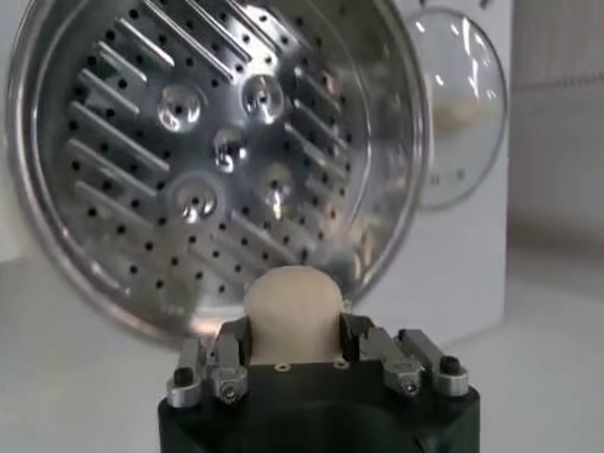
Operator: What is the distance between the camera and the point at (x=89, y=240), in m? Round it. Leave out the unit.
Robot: 0.30
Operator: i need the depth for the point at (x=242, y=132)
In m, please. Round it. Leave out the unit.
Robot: 0.34
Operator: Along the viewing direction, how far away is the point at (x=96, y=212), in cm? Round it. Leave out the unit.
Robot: 30
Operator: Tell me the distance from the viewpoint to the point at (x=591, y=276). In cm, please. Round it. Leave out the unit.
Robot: 92
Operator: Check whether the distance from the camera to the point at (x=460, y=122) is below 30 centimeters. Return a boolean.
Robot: False
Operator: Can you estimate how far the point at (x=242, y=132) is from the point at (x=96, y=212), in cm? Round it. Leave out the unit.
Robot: 13
